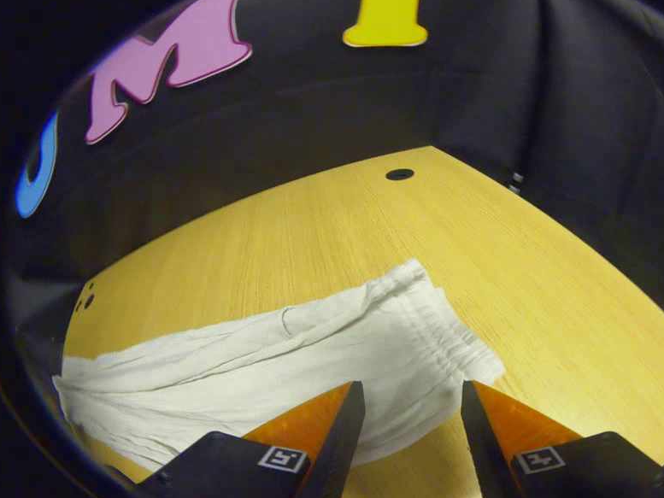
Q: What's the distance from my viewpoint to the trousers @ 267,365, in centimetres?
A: Maybe 23.2 centimetres.
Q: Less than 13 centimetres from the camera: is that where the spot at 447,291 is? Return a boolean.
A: False
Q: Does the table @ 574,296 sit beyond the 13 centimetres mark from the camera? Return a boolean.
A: True
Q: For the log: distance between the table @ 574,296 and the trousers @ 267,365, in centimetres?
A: approx 31.8 centimetres
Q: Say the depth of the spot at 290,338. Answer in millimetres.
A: Looks like 246 millimetres.
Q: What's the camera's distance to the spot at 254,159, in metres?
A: 0.530 metres or so.
